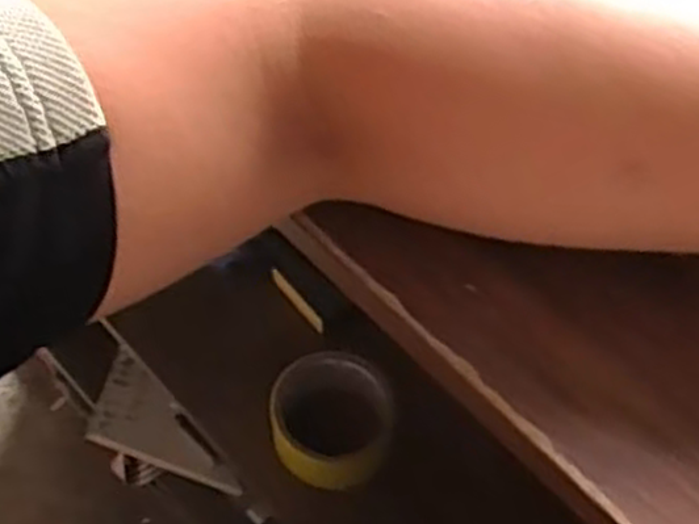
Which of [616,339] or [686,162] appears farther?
[616,339]

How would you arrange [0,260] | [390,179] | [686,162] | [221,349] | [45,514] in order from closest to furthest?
[0,260] → [686,162] → [390,179] → [221,349] → [45,514]

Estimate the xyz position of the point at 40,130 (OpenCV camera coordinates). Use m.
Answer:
(-0.085, -0.036, 0.271)

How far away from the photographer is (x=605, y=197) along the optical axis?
31.4cm

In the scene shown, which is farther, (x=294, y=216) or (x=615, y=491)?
(x=294, y=216)

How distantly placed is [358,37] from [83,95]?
0.085 metres

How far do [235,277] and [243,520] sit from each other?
43.9 cm

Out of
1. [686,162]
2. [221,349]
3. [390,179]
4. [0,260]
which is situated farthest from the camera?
[221,349]

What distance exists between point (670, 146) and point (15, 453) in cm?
109.7

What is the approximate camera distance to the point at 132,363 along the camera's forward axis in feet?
3.638

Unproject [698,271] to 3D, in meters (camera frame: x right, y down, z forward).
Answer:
(0.117, 0.003, 0.345)

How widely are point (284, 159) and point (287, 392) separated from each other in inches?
17.33

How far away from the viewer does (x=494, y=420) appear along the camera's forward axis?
1.086 ft

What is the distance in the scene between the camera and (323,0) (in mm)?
307

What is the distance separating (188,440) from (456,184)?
838mm

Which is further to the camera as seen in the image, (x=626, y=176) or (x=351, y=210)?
(x=351, y=210)

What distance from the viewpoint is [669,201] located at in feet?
1.019

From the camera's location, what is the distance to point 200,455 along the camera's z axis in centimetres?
110.5

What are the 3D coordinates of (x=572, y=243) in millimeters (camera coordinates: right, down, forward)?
(75, -6, 343)

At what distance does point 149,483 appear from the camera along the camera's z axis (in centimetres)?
116.9

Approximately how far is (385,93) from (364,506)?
51.2 cm

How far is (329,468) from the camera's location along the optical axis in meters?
0.716

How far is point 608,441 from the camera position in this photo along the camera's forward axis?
0.323m
